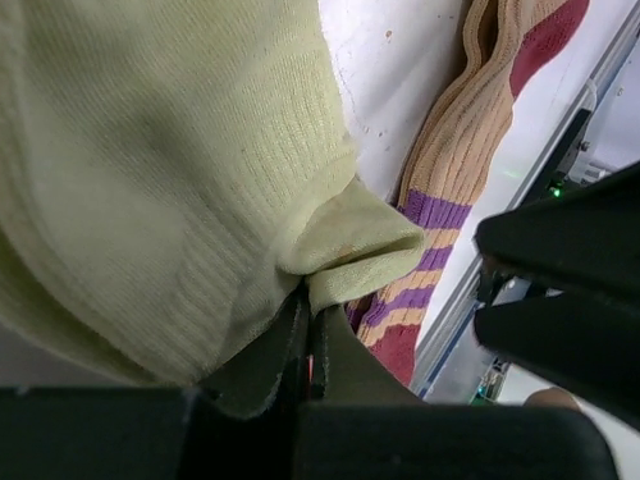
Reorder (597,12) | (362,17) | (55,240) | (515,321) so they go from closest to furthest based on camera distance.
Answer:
(55,240) → (362,17) → (515,321) → (597,12)

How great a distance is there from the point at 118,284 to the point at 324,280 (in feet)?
0.190

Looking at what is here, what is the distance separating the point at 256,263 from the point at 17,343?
0.049 metres

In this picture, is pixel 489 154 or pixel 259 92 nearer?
pixel 259 92

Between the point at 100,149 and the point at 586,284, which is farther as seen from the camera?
the point at 586,284

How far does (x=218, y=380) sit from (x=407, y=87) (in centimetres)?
11.4

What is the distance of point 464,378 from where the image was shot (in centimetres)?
56.3

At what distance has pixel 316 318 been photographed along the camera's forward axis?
118mm

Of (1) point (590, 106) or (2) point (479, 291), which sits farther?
(1) point (590, 106)

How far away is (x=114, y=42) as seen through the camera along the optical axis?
6.7 cm

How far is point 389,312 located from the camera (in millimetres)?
209

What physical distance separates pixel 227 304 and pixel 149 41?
5.8 cm

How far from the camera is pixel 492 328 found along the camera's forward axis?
0.514 ft

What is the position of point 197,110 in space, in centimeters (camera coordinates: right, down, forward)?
(-2.0, -2.1, 8.4)

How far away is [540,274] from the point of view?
12.1 cm

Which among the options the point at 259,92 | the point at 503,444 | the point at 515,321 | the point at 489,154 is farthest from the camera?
the point at 489,154

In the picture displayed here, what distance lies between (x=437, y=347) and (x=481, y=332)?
0.227 meters

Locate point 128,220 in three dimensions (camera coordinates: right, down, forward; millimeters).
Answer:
(-31, -3, 83)

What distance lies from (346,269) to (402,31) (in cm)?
6.9

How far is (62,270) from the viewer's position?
74mm

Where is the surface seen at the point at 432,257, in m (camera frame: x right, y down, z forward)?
(0.050, 0.008, 0.221)

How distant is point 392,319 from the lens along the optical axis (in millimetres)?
218

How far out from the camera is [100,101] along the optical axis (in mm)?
71
